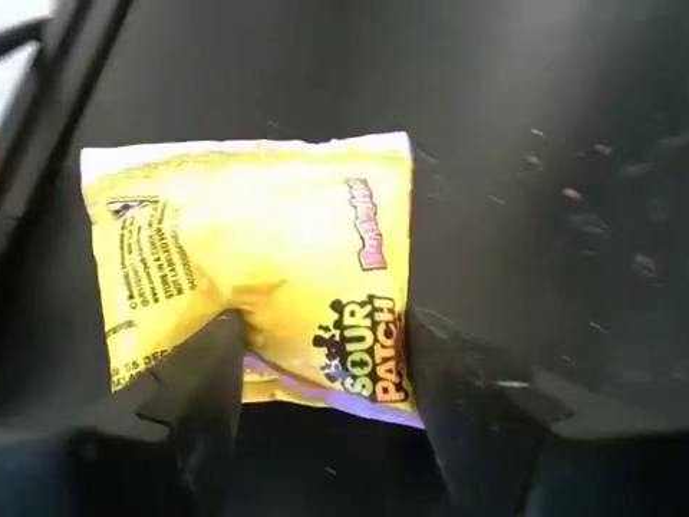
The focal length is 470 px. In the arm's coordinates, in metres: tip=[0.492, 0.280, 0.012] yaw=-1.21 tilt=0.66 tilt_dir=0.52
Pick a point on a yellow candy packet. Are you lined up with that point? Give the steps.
Yellow candy packet: pixel (266, 259)
Spot straight below the gripper: (321, 335)
Error right in the picture ≈ -0.012 m
Error up in the picture ≈ 0.016 m
Picture right, in the arm's axes = (cos(yaw), sin(yaw)) = (cos(-1.21), sin(-1.21)) = (0.353, -0.936)
Picture up, in the arm's axes = (-sin(yaw), cos(yaw)) = (0.936, 0.353)
Move = error right * picture right + error up * picture up = -0.012 * (0.353, -0.936) + 0.016 * (0.936, 0.353) = (0.011, 0.017) m
Goal = tip + move = (0.492, 0.280) + (0.011, 0.017) = (0.503, 0.297) m
Length of the move = sqrt(0.011^2 + 0.017^2) = 0.02025 m
Lined up (within 0.02 m)? 0.02025 >= 0.02, so no
